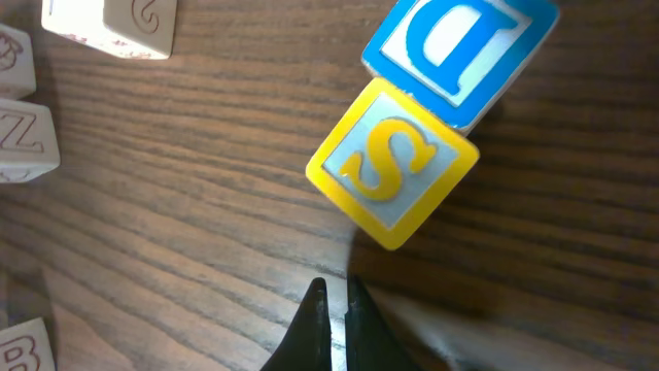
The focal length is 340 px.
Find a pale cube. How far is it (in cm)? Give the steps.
Pixel: (28, 139)
Opposite edges: (29, 103), (29, 179)
Span in pixels = 179 - 103 = 76 px
True span: about 3.6 cm
Depth = focal length * true span / span in pixels = 340 * 3.6 / 76 = 16.1 cm
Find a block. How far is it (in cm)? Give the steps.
Pixel: (389, 163)
Opposite edges: (340, 121), (438, 204)
Span in pixels = sqrt((438 - 340)^2 + (204 - 121)^2) = 128 px
True span: about 3.0 cm
Depth = focal length * true span / span in pixels = 340 * 3.0 / 128 = 8.0 cm
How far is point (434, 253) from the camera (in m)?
0.101
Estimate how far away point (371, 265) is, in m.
0.108
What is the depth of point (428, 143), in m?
0.073
